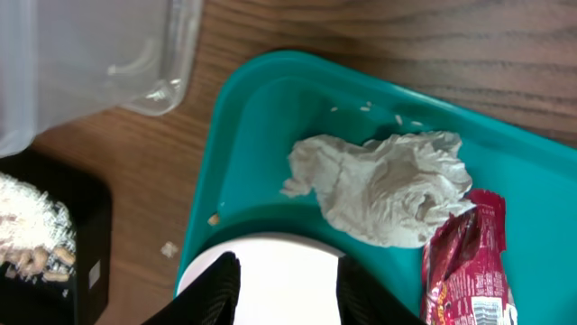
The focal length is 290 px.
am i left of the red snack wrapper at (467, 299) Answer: Yep
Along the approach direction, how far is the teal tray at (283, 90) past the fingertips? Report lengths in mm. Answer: Still 110 mm.
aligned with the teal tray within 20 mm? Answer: Nope
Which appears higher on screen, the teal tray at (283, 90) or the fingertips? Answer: The teal tray at (283, 90) is higher in the picture.
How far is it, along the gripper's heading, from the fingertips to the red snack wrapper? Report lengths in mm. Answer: The red snack wrapper is 58 mm ahead.
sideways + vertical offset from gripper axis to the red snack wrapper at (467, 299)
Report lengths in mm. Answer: The gripper should go 114 mm right and 87 mm down.
